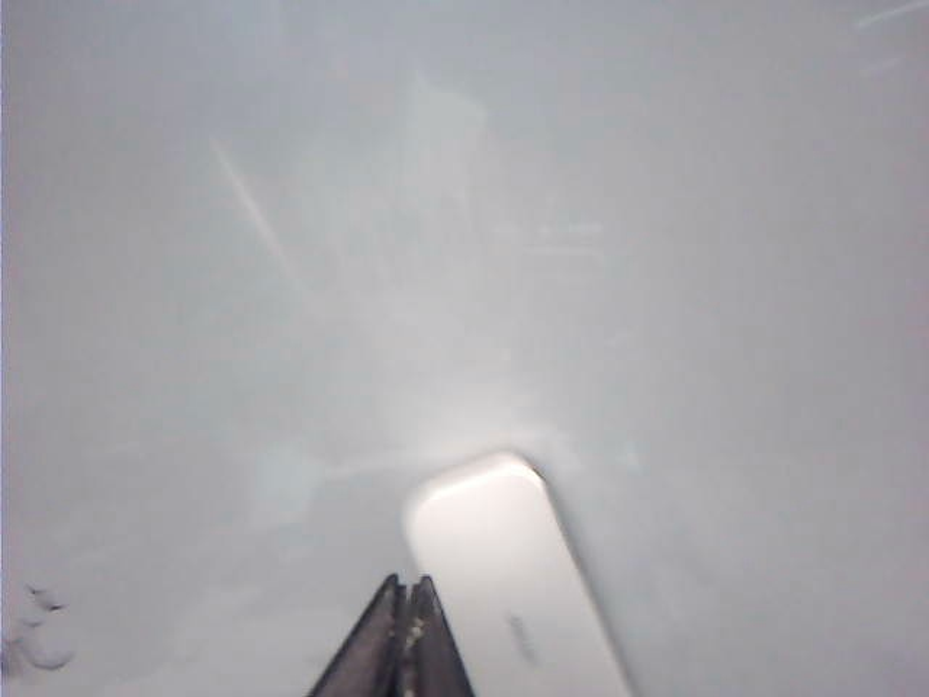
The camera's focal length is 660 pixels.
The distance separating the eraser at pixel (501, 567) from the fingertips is 19.2 cm.
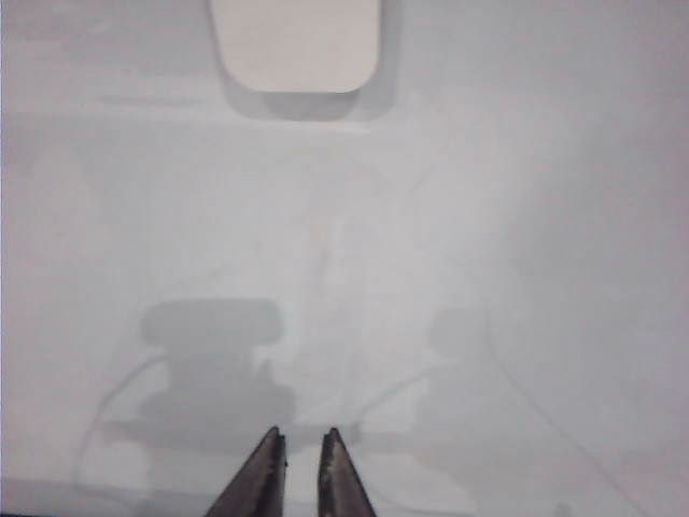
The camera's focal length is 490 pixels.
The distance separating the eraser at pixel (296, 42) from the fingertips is 15.1 cm.
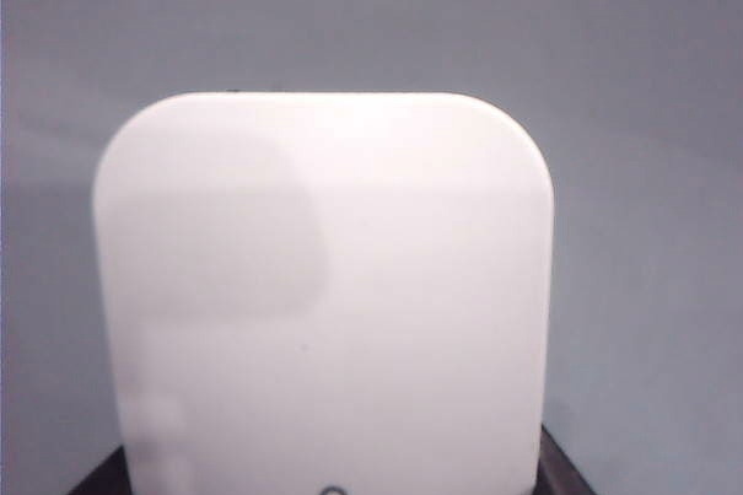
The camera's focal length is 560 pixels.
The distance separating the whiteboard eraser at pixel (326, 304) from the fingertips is 3.2 cm.
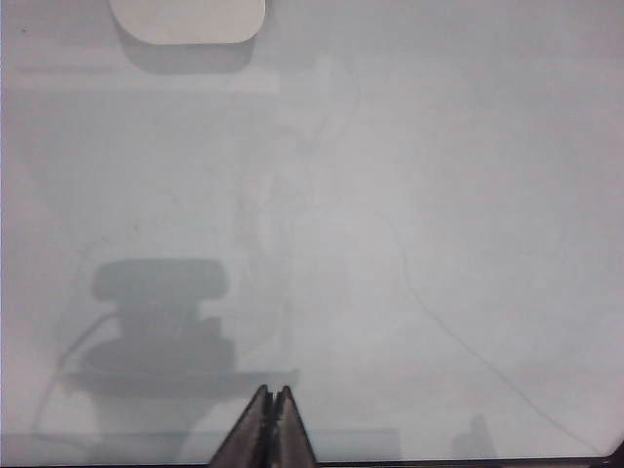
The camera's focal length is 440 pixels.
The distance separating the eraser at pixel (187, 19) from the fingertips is 15.6 cm.
